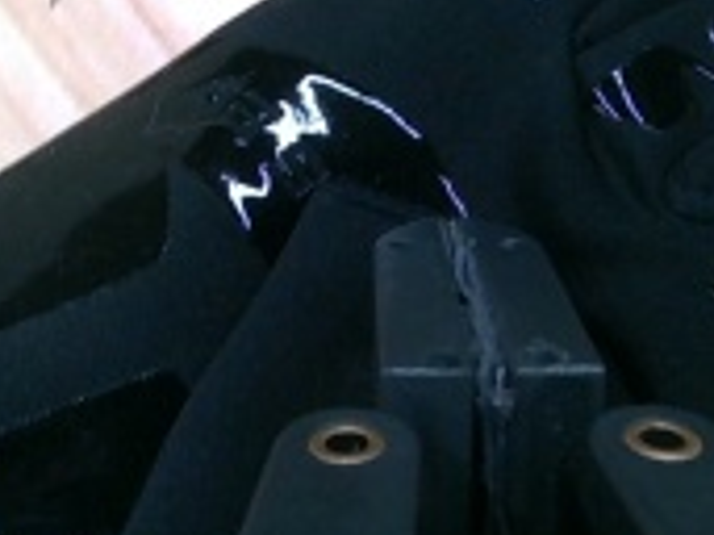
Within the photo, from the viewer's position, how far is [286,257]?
101 millimetres

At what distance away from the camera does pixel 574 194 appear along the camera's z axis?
0.108 metres

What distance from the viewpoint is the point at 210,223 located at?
0.101 meters

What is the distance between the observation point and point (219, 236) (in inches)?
3.95

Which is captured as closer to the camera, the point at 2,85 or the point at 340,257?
the point at 340,257

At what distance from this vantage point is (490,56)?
0.386 feet

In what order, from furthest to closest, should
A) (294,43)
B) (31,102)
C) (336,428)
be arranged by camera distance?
(31,102), (294,43), (336,428)

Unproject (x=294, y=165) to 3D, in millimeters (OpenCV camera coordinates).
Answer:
(-7, -12, 106)

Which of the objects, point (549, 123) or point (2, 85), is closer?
point (549, 123)

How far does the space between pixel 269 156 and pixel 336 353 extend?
2.4 centimetres

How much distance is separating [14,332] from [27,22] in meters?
0.066

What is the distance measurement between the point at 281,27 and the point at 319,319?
41mm

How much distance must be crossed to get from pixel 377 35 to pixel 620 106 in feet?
0.106

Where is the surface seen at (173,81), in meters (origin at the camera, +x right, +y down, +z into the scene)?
(-0.023, -0.023, 0.113)

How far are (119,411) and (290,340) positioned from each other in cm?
1.9

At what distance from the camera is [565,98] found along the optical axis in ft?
0.376

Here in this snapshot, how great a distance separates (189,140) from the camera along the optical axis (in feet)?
0.346

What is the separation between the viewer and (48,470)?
0.093 metres

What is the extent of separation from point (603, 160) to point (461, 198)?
19 millimetres

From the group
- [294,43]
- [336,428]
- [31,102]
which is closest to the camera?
[336,428]

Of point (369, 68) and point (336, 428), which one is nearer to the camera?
point (336, 428)

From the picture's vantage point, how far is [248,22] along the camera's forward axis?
0.390 feet

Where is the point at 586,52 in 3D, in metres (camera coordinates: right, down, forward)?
(0.031, -0.029, 0.119)
